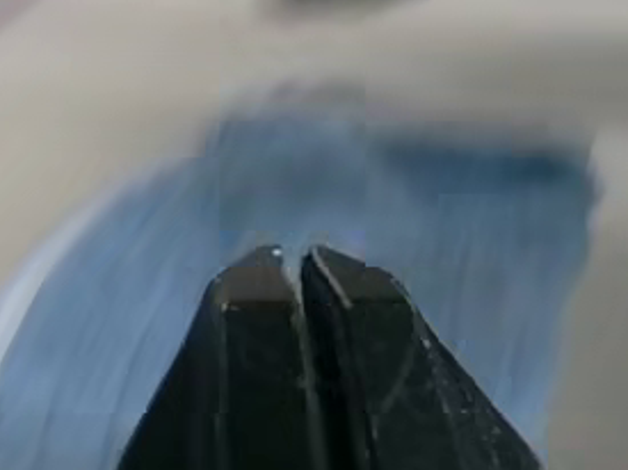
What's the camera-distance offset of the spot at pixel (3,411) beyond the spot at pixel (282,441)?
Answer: 4.8 inches.
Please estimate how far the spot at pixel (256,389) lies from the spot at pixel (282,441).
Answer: 0.2 inches.
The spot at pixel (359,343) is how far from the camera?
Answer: 2.9 inches.
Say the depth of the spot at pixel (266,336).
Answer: 2.9 inches.
